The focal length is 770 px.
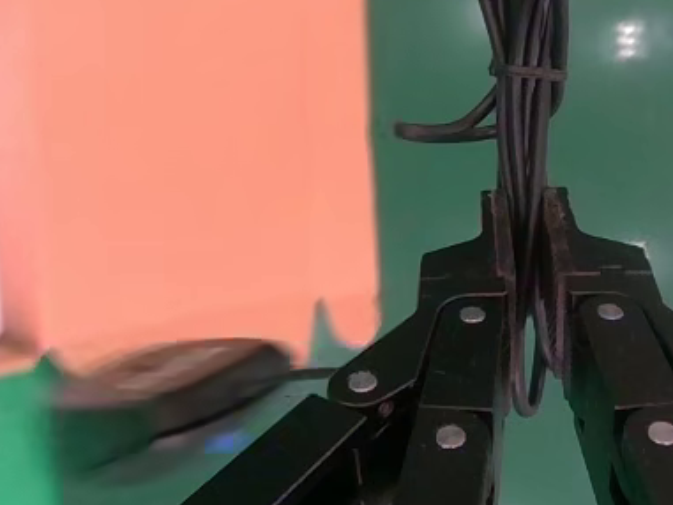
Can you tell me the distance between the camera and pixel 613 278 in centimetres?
12.3

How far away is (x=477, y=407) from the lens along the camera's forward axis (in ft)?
0.314

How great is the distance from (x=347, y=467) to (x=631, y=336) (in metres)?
0.043

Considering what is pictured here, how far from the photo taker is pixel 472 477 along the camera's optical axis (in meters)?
0.084

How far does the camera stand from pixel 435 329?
0.389ft

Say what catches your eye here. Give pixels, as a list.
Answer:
- mouse (158, 394)

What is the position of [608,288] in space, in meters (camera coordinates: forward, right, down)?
(0.120, 0.044, 0.006)

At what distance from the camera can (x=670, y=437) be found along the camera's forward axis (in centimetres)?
8.4

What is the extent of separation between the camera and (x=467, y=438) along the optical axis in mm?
90

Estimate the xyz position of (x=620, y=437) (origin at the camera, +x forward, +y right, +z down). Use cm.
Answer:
(8.9, 3.4, 2.2)

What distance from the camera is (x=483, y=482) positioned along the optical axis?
0.084m

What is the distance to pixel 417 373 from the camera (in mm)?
107
